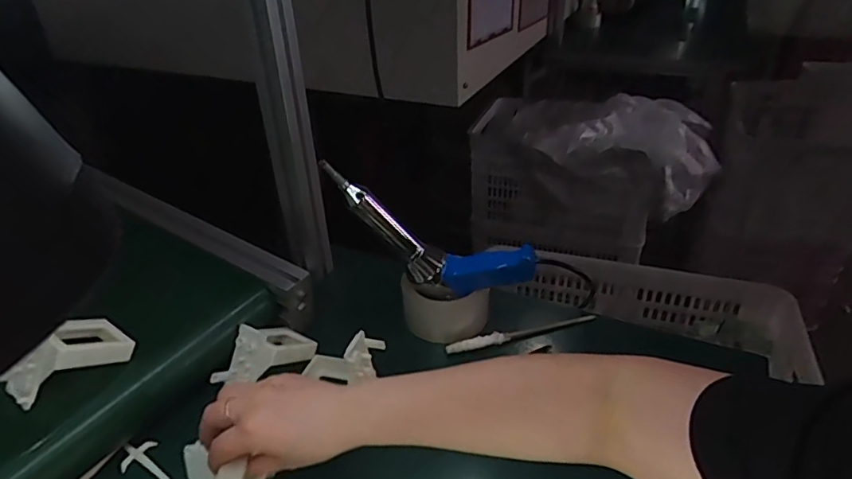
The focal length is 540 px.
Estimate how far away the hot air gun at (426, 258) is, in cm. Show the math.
Endpoints: (319, 164), (537, 256)
Actual span ≈ 27.2 cm
Span in the image = √((537 - 319)² + (256 - 164)²) = 237 px
Depth = focal length × actual span / span in the image = 540 × 27.2 / 237 = 62.0 cm
